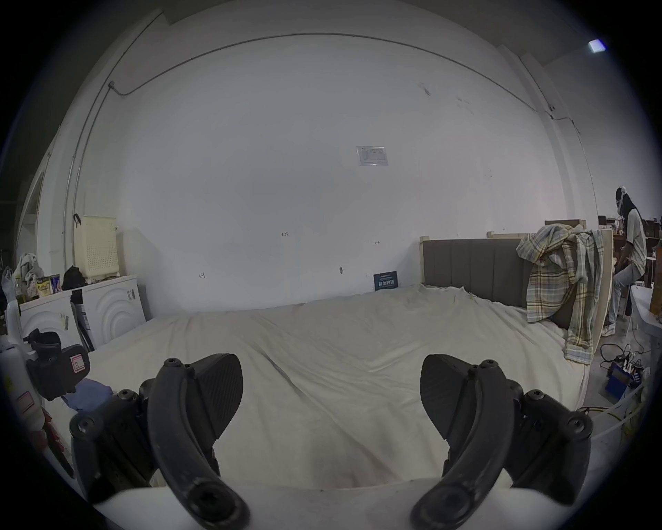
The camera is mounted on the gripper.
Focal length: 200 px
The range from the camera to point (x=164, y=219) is 1110mm.
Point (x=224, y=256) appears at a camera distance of 1198mm.
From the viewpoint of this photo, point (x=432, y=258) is 1133mm away.
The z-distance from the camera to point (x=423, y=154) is 1298mm.
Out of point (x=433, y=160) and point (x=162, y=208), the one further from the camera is point (x=433, y=160).
